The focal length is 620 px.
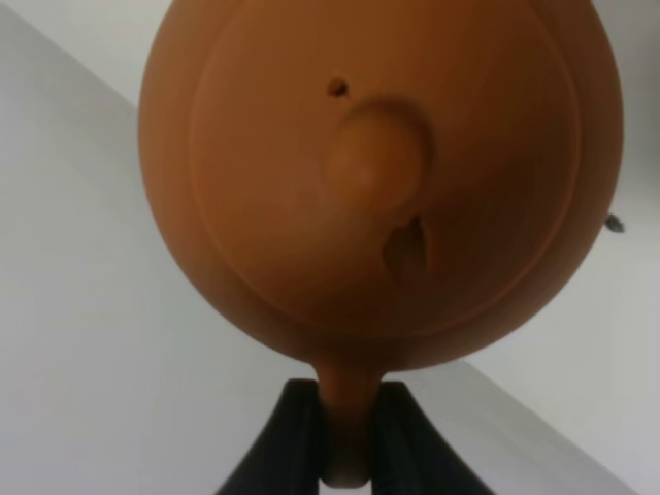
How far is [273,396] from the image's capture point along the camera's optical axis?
1.312ft

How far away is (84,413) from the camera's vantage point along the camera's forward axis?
38.3 centimetres

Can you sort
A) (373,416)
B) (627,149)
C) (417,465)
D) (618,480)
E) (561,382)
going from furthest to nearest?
(618,480) > (561,382) > (627,149) > (373,416) > (417,465)

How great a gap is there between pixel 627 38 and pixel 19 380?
1.221ft

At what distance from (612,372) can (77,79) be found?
39.3 centimetres

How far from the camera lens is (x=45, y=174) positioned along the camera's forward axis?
42.6 centimetres

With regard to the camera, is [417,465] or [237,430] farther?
[237,430]

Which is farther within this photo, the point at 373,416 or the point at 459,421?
the point at 459,421

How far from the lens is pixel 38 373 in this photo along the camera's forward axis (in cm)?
38.7

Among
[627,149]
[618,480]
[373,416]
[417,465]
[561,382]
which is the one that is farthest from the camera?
[618,480]

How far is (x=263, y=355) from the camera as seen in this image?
0.41 metres

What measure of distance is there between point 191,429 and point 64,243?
14.7 centimetres

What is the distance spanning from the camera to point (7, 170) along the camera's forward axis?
0.42 m

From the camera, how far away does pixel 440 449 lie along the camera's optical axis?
0.309ft

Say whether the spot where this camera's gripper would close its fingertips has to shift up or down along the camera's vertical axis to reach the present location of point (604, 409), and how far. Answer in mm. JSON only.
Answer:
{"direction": "down", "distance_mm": 51}

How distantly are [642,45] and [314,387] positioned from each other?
0.12 metres

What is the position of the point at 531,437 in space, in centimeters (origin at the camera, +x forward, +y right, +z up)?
(39.2, 12.2, -11.5)

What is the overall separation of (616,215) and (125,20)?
0.905 feet

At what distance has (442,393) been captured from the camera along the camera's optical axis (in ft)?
1.37

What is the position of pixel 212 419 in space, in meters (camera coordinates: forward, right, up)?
(0.391, -0.076, -0.104)

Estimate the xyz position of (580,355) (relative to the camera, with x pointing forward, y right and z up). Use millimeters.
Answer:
(299, 116, -49)

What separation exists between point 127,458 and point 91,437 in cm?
2.5

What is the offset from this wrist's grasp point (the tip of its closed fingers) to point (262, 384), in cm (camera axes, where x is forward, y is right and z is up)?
(27.8, -5.0, -5.4)

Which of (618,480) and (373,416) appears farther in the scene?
(618,480)

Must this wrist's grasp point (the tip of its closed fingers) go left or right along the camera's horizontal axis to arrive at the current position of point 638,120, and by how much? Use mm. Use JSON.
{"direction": "right", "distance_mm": 82}

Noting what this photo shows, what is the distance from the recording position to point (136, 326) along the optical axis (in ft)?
1.32

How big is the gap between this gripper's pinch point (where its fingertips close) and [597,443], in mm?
288
